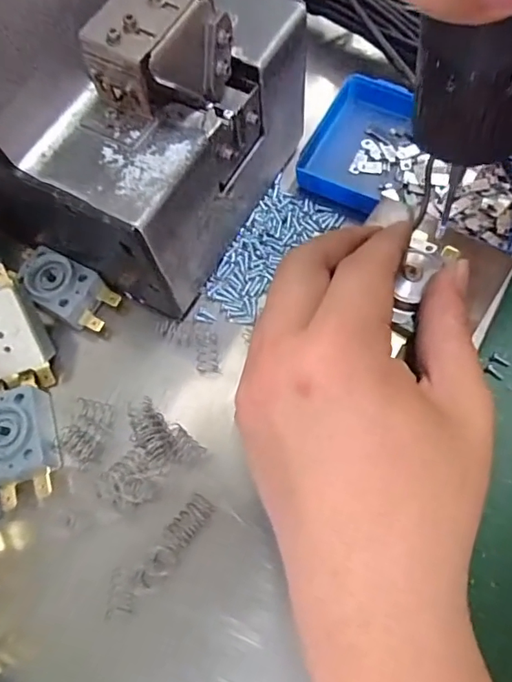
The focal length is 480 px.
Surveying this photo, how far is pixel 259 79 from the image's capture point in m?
0.19

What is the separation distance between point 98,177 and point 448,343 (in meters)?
0.14

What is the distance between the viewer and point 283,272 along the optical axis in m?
0.17

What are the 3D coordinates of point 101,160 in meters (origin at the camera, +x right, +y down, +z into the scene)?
(-0.056, -0.065, 0.173)

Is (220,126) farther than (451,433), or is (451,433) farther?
(220,126)

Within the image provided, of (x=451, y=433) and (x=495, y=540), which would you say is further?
(x=495, y=540)

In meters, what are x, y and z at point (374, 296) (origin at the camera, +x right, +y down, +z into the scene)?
(0.037, -0.014, 0.150)

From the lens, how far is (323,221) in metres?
0.25

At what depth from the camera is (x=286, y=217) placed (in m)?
0.25

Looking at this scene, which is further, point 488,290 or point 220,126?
point 488,290

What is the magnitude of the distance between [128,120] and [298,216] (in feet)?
0.33

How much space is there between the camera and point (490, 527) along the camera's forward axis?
0.705 feet

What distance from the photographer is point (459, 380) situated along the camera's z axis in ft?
0.54

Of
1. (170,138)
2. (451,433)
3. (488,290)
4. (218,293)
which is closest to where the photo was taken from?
(451,433)

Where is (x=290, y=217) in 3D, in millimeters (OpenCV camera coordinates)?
(18, -63, 248)

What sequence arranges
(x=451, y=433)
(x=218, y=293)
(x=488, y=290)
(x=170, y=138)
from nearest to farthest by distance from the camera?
(x=451, y=433) → (x=170, y=138) → (x=488, y=290) → (x=218, y=293)

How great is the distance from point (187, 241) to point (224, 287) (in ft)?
0.15

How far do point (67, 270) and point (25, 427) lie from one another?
76mm

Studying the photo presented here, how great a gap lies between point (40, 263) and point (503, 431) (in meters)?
0.23

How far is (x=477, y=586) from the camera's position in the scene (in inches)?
8.05

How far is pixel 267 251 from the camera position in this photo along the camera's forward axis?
24.2cm

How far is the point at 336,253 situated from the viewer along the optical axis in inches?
7.23
